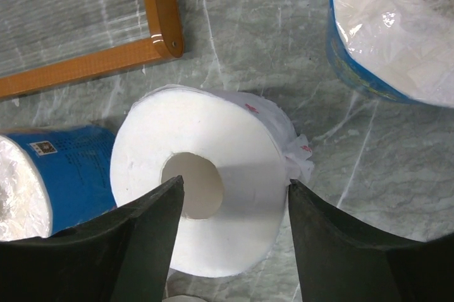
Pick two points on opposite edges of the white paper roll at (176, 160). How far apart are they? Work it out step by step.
Physical size ≈ 10.6 cm
Endpoints: (119, 129), (282, 218)
Size in the image = sqrt((282 - 119)^2 + (218 - 129)^2) = 186 px
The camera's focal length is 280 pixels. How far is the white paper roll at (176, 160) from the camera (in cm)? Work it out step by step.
Distance from the camera = focal length * physical size / size in the image = 280 * 10.6 / 186 = 16.0 cm
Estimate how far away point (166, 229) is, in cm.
11.9
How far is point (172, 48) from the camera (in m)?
0.240
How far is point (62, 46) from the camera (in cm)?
29.2
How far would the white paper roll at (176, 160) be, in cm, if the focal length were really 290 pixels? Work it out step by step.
Distance from the camera = focal length * physical size / size in the image = 290 * 10.6 / 186 = 16.5 cm
